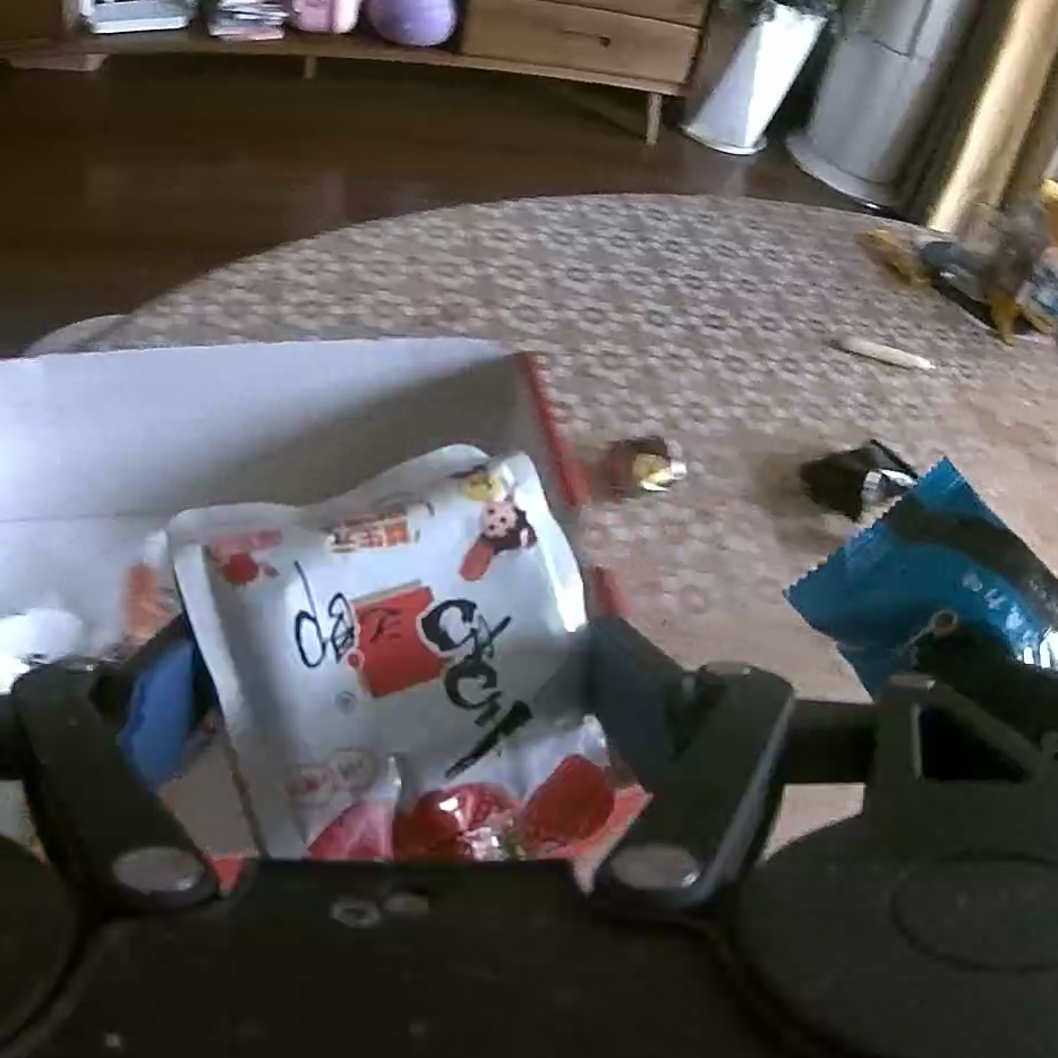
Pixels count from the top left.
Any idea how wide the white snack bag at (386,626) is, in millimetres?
Just about 64 millimetres.

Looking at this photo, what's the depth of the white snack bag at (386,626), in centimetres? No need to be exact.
13 centimetres, roughly.

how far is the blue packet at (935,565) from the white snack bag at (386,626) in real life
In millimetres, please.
I get 114 millimetres.

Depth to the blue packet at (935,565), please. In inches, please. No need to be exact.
That's 6 inches.

